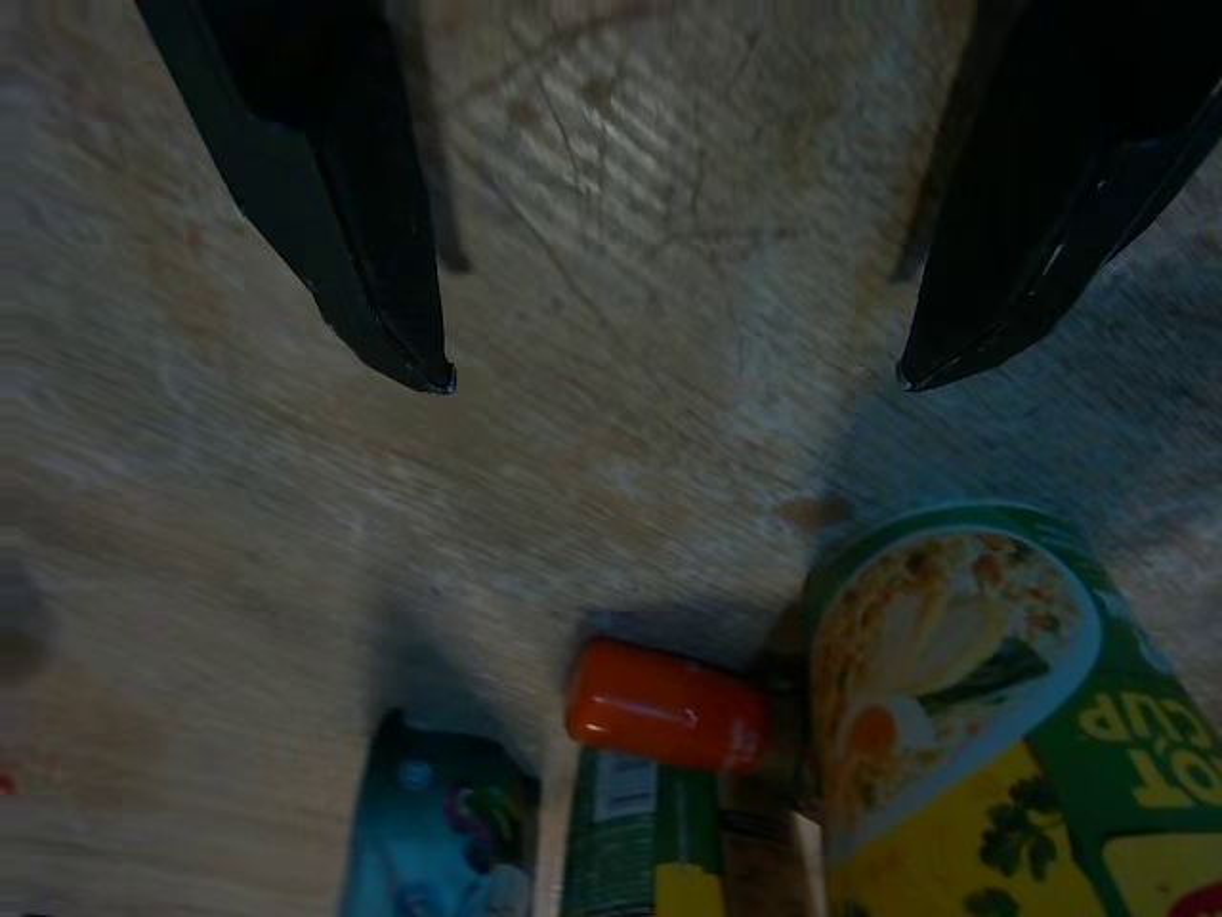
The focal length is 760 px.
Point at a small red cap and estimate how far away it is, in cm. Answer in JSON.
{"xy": [669, 705], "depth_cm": 20.2}
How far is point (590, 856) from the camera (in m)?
0.214
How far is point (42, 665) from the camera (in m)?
0.228
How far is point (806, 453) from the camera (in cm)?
16.1
